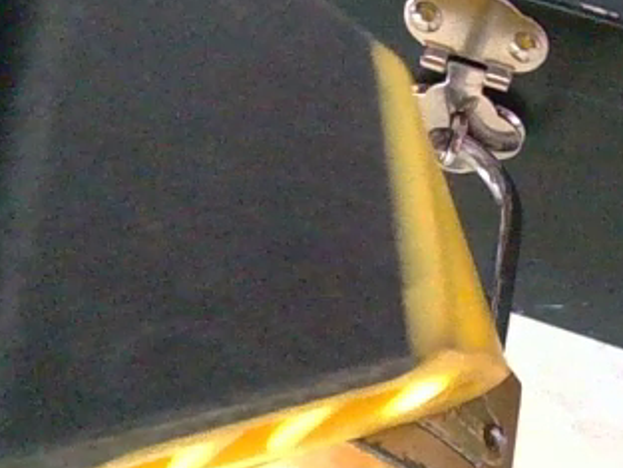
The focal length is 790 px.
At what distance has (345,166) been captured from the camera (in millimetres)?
63

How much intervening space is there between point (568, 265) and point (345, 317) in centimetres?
11.2

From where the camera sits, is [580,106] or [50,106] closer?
[50,106]

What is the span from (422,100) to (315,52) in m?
0.064

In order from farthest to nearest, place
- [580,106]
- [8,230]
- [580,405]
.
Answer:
[580,405] → [580,106] → [8,230]

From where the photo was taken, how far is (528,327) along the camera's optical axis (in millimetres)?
175

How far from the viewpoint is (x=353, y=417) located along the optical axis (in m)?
0.062

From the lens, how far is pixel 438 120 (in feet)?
0.426

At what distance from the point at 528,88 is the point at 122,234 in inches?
3.64

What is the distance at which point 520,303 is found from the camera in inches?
6.78

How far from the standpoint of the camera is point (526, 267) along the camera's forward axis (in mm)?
161

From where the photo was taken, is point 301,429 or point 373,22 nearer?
point 301,429

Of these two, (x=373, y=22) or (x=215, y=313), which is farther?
(x=373, y=22)

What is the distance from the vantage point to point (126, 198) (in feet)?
0.163

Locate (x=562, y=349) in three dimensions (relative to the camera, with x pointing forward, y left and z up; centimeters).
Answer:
(17.2, -5.7, -2.6)

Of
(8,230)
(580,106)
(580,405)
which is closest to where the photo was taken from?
(8,230)

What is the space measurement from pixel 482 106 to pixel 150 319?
9.3 cm

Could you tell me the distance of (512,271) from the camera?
0.120 meters

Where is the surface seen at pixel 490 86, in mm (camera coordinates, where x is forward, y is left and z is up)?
(127, -29, 24)

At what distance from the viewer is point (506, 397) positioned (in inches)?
4.06

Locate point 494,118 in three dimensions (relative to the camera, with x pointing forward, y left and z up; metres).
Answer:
(0.129, -0.030, 0.019)

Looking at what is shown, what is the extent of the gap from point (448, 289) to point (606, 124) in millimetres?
74
